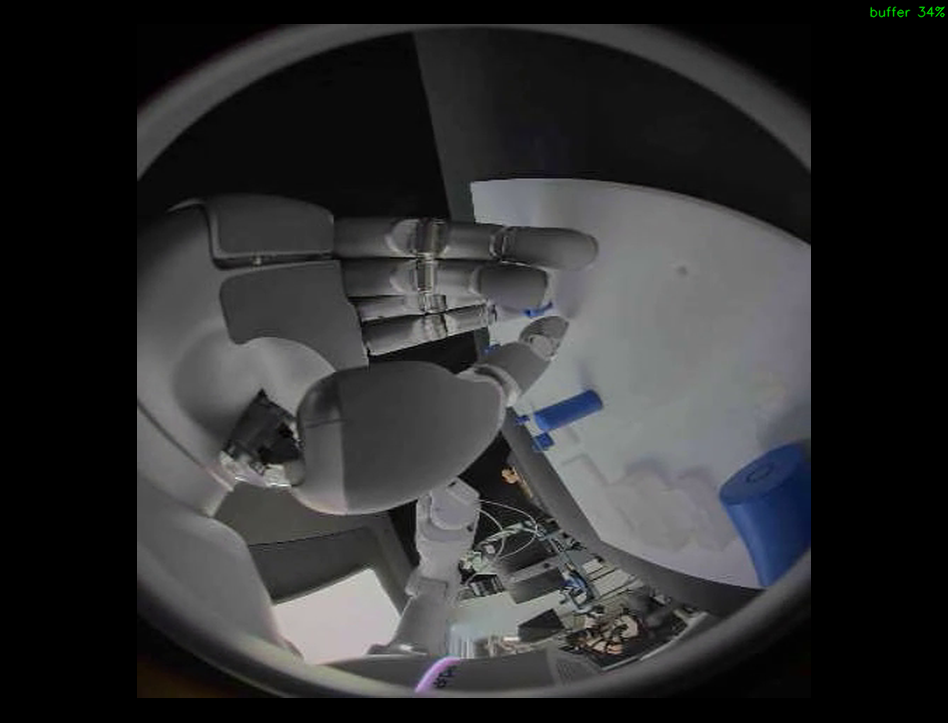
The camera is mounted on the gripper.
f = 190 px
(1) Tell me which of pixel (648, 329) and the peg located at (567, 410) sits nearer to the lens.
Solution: Pixel (648, 329)
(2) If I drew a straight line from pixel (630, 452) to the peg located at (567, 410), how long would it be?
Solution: ~6.4 cm
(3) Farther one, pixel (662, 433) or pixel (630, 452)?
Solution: Pixel (630, 452)
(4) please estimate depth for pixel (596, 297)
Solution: ~10.0 cm
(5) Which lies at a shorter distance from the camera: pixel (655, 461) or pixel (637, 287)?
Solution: Pixel (637, 287)
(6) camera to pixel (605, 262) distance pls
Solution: ~8.4 cm
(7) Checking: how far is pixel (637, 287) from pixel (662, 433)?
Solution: ~8.8 cm
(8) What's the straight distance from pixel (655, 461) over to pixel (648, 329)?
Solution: ~9.6 cm
